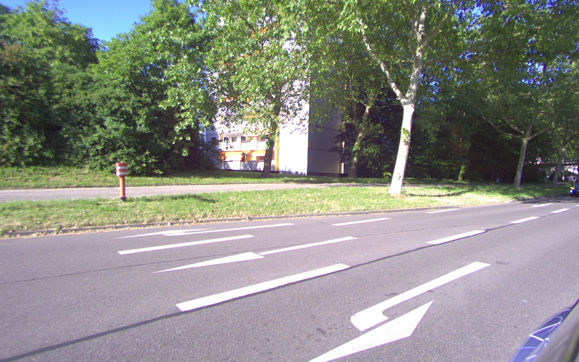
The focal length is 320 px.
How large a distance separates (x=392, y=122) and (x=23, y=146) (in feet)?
109

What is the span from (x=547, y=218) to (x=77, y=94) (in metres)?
21.8

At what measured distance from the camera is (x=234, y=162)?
48.7 metres

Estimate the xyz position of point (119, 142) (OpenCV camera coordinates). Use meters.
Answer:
(-8.86, -1.91, 16.57)

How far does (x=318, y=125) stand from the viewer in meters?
40.5

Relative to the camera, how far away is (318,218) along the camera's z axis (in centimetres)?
1079

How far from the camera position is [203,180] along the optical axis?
1764cm

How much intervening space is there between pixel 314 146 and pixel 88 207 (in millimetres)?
32622

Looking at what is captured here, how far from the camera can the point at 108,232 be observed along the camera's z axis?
768 centimetres

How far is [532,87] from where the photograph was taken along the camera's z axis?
2614 centimetres

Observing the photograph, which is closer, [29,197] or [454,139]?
[29,197]

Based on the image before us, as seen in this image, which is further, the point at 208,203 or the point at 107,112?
the point at 107,112

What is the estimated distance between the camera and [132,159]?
16.6 metres

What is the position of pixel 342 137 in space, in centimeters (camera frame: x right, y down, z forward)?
(617, -491, 3747)

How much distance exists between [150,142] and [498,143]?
45.4 meters

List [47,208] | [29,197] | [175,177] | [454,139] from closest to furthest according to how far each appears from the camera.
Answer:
[47,208]
[29,197]
[175,177]
[454,139]

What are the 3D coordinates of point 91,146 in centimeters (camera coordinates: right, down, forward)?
(-1027, -174, 1638)

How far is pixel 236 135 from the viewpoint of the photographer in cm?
5128

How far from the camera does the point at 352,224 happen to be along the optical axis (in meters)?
9.76

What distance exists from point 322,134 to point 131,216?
3408 cm

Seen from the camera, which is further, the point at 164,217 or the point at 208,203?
the point at 208,203

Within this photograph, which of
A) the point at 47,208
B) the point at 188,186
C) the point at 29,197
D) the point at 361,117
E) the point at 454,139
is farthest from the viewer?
the point at 454,139

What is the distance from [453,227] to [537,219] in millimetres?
4669
